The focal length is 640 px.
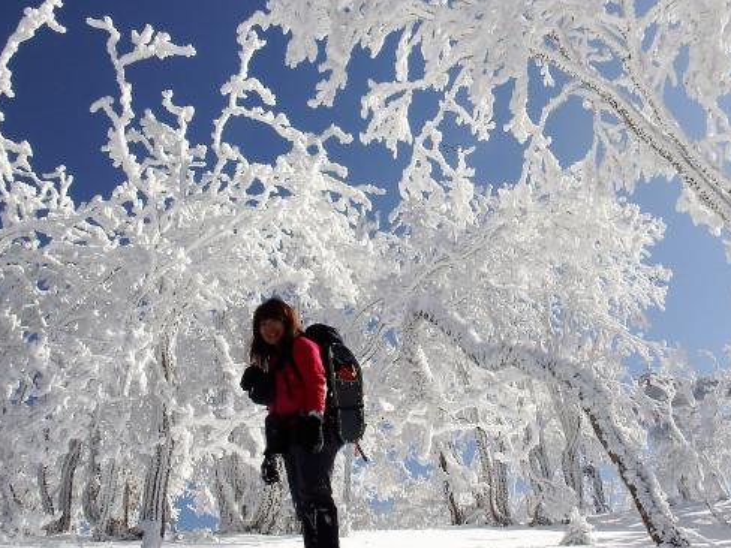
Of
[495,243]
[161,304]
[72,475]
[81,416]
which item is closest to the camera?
[81,416]

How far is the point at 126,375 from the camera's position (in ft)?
18.9

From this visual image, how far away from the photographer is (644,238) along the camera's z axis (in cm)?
890

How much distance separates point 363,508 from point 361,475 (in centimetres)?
443

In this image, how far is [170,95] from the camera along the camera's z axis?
23.0 feet

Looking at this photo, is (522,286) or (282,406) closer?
(282,406)

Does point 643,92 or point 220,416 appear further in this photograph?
point 220,416

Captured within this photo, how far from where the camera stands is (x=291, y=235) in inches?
304

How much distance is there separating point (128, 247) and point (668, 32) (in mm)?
5159

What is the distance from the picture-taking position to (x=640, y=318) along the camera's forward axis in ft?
30.9

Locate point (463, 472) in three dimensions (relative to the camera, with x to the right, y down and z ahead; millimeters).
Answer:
(1520, 3038, 10070)

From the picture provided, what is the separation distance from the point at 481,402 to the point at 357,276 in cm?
310

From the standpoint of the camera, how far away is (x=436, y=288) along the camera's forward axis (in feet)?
23.6

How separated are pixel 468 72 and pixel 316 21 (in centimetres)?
113

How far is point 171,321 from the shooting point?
255 inches

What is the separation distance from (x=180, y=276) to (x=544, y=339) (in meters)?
5.76

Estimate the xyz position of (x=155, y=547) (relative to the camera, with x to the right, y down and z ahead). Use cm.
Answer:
(-76, 99, 242)

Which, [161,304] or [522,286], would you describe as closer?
[161,304]

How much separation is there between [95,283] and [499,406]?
175 inches

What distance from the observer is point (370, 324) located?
25.1 ft

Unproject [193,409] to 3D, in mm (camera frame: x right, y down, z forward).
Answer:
(-1775, 1392, 6787)

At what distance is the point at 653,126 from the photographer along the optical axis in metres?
3.65

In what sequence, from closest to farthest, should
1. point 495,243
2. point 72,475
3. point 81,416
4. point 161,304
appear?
point 81,416 → point 161,304 → point 495,243 → point 72,475
